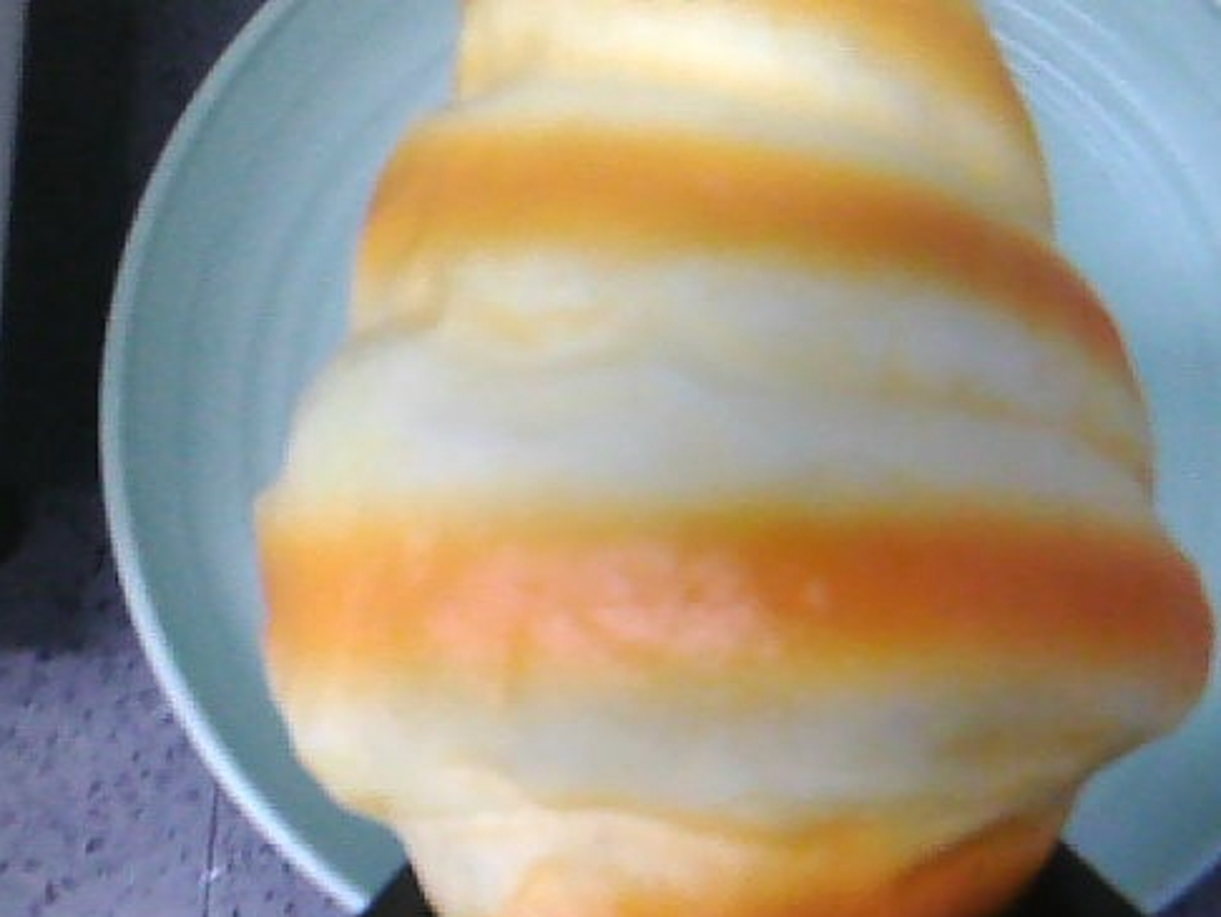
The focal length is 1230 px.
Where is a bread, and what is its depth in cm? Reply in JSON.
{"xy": [732, 589], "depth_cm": 7.2}
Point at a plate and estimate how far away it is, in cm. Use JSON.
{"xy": [1212, 199], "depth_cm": 20.4}
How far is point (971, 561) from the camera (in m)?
0.077
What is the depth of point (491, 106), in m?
0.087
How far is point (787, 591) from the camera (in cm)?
7.3
